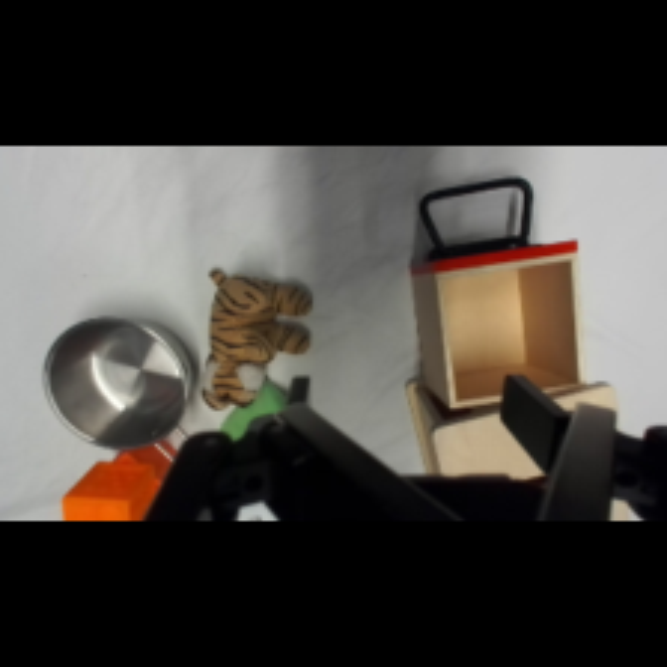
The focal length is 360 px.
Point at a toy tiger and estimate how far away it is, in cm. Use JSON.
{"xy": [251, 337], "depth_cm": 31.9}
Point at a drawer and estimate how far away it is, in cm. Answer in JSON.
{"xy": [504, 329], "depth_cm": 38.2}
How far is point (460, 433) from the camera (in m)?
0.300
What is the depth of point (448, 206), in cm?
36.3
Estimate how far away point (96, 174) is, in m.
0.344
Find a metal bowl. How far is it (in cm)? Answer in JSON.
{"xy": [117, 379], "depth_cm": 39.3}
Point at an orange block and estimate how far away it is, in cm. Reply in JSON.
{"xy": [126, 486], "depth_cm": 33.1}
